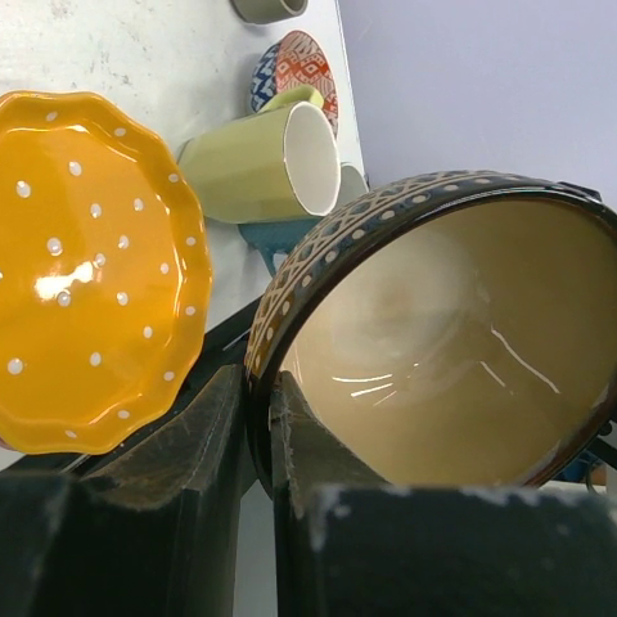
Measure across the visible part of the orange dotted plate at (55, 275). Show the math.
True size ≈ 18.3 cm
Edges: (55, 95), (55, 450)
Apparent size = 450 − 95 = 355 px
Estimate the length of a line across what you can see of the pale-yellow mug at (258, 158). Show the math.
True size ≈ 7.8 cm
Edges: (246, 117), (277, 220)
Apparent size = √((277 − 246)² + (220 − 117)²) = 108 px
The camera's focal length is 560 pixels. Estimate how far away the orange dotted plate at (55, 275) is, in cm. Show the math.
Depth = focal length × true size / apparent size = 560 × 18.3 / 355 = 28.9 cm
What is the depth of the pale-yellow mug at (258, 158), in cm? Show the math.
Depth = focal length × true size / apparent size = 560 × 7.8 / 108 = 40.4 cm
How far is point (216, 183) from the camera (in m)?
0.42
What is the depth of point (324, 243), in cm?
12.5
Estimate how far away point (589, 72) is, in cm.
64.6
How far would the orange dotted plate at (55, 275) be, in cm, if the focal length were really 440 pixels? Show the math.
Depth = focal length × true size / apparent size = 440 × 18.3 / 355 = 22.7 cm
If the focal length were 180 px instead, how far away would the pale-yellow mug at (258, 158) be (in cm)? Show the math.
Depth = focal length × true size / apparent size = 180 × 7.8 / 108 = 13.0 cm
